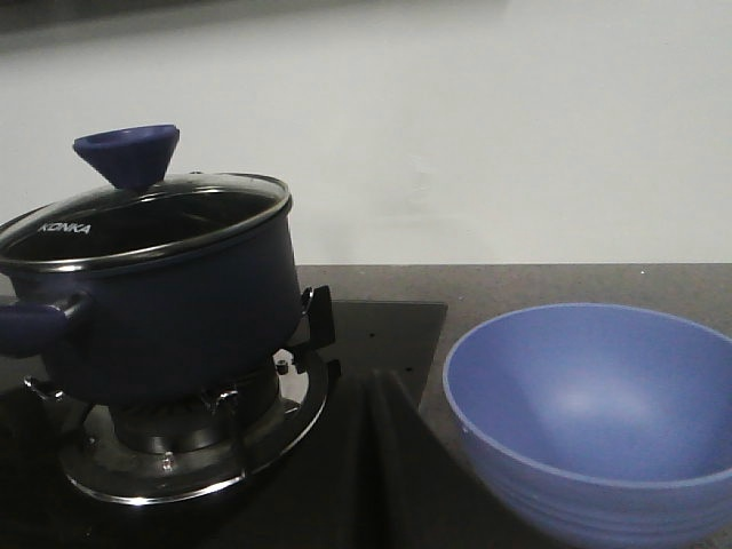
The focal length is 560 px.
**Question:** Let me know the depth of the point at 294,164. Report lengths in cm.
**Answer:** 61.5

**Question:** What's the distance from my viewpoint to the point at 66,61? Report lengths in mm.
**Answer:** 621

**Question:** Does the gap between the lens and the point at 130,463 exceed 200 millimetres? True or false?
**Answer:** true

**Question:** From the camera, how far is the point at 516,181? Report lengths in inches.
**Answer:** 22.4

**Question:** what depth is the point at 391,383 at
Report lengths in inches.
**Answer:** 4.2

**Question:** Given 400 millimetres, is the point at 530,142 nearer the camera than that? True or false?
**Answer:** false

